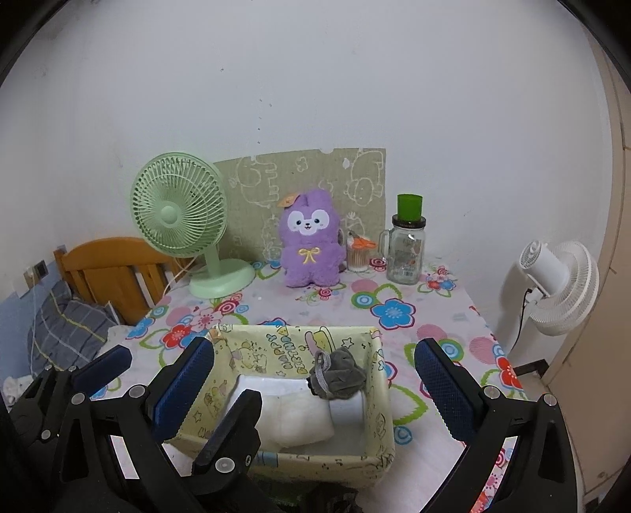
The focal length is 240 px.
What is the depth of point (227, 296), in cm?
52.0
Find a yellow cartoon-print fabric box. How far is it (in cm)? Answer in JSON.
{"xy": [383, 399], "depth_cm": 17.6}
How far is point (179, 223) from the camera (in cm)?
39.2
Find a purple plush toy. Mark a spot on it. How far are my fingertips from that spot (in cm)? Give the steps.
Where the fingertips would meet: at (315, 337), depth ≈ 12.9 cm
Purple plush toy: at (310, 239), depth ≈ 50.7 cm
Ahead = object depth − fingertip depth = 50.7 − 12.9 = 37.8 cm
Right of the fingertips ≈ -0.9 cm
Down from the fingertips ≈ -10.2 cm
Distance = √(ahead² + right² + down²) = √(37.8² + (-0.9)² + (-10.2)²) = 39.2 cm
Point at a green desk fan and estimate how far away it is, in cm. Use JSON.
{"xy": [180, 215], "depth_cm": 38.6}
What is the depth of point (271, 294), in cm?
51.6
